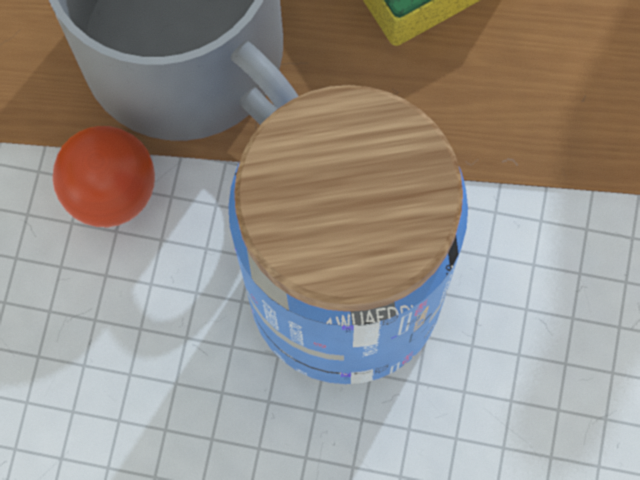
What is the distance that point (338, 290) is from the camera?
464 millimetres

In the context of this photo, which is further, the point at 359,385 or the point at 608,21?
the point at 608,21

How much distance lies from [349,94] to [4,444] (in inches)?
9.03

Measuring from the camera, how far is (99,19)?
644 millimetres

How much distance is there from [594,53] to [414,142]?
0.195 metres

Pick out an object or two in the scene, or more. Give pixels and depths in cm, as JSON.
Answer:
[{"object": "mug", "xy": [185, 81], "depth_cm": 56.7}, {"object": "jar", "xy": [347, 231], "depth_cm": 46.9}]

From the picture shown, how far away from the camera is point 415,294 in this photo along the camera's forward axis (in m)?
0.481

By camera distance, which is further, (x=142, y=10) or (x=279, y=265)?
(x=142, y=10)

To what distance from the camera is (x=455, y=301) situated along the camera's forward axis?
2.017 feet

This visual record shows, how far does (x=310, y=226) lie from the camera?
18.49 inches

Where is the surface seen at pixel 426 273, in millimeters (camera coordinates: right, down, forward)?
(35, 11, 467)

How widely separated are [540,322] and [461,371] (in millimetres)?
40

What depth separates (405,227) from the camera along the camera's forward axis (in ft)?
1.539

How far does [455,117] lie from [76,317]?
187 millimetres

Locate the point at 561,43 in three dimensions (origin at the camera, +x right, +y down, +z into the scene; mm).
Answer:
(108, -88, 643)

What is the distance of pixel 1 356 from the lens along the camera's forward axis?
611mm

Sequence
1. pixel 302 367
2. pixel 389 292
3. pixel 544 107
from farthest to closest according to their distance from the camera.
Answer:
pixel 544 107, pixel 302 367, pixel 389 292

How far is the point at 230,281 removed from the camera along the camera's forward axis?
2.028 feet
